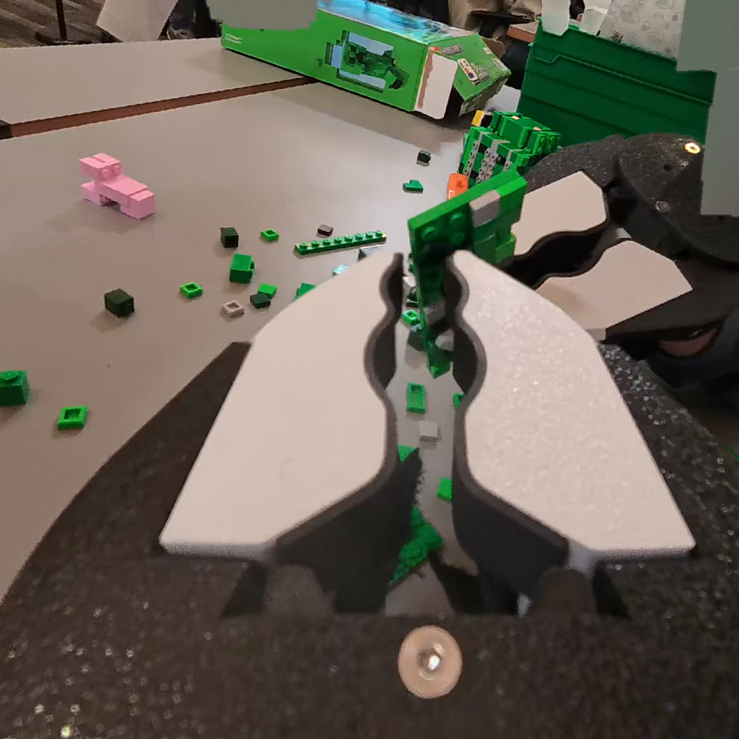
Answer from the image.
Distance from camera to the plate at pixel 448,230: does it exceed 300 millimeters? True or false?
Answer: False
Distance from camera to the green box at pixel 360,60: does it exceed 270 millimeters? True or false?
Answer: True
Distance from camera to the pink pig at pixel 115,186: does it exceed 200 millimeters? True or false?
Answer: True
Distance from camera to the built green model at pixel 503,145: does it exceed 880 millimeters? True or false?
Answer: False
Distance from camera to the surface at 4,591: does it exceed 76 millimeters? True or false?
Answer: True
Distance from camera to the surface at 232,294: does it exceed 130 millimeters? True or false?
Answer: True
